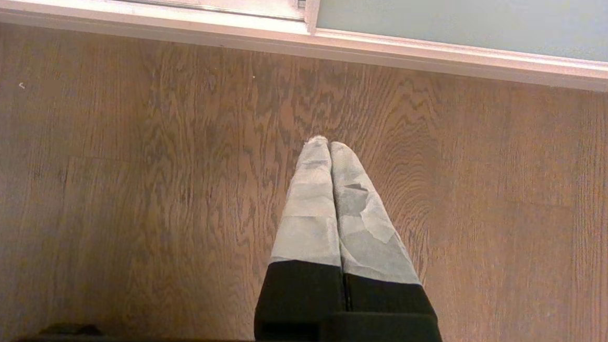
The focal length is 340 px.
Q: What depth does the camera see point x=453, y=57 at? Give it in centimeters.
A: 56.6
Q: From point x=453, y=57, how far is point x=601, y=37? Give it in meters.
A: 0.202
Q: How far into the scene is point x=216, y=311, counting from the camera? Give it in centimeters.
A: 58.7
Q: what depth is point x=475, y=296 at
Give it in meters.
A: 0.627
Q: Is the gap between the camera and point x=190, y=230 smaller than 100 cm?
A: Yes
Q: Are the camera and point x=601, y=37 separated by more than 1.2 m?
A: No
